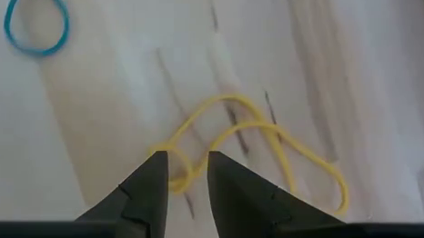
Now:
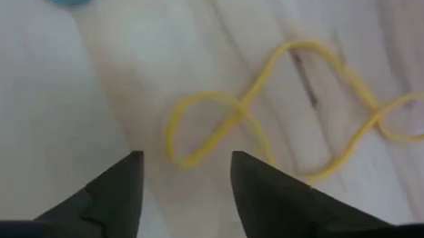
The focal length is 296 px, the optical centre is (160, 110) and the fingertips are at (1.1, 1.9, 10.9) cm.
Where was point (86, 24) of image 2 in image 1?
[50, 72]
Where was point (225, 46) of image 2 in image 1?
[167, 96]
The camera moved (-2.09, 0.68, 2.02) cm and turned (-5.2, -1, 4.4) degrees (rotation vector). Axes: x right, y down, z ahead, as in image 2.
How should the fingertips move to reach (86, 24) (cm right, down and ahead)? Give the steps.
In image 1: (50, 72)
Lens distortion: small
With the camera's turn undone = (50, 72) rotated by (5.2, 1, -4.4) degrees = (51, 53)
Shift in x = 51 − 86 = -35 px
Pixels from centre = 51 − 160 = -109 px
Depth = (focal length × move right − pixels from centre × move ahead) ÷ shift = (296 × (-2.09) − (-109) × 2.02) ÷ (-35) = (-618.64 − (-220.18)) ÷ (-35) = -398.46 ÷ (-35) = 11.4 cm
Right of the camera = (x − centre x) × depth ÷ focal length = (86 − 160) × 11.4 ÷ 296 = -2.9 cm
Down from the camera = (y − centre y) × depth ÷ focal length = (24 − 110) × 11.4 ÷ 296 = -3.3 cm
Offset = (right, down, depth) − fingertips = (-2.9, -3.3, 11.4) − (1.1, 1.9, 10.9) = (-4.0, -5.2, 0.5) cm
Would the fingertips close on that exact spot? no
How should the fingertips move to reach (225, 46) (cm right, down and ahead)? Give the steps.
In image 1: (167, 96)
Lens distortion: small
With the camera's turn undone = (167, 96) rotated by (5.2, 1, -4.4) degrees = (170, 68)
Shift in x = 170 − 225 = -55 px
Pixels from centre = 170 − 160 = 10 px
Depth = (focal length × move right − pixels from centre × move ahead) ÷ shift = (296 × (-2.09) − 10 × 2.02) ÷ (-55) = (-618.64 − 20.2) ÷ (-55) = -638.84 ÷ (-55) = 11.6 cm
Right of the camera = (x − centre x) × depth ÷ focal length = (225 − 160) × 11.6 ÷ 296 = 2.5 cm
Down from the camera = (y − centre y) × depth ÷ focal length = (46 − 110) × 11.6 ÷ 296 = -2.5 cm
Offset = (right, down, depth) − fingertips = (2.5, -2.5, 11.6) − (1.1, 1.9, 10.9) = (1.4, -4.4, 0.7) cm
Would the fingertips close on that exact spot? no
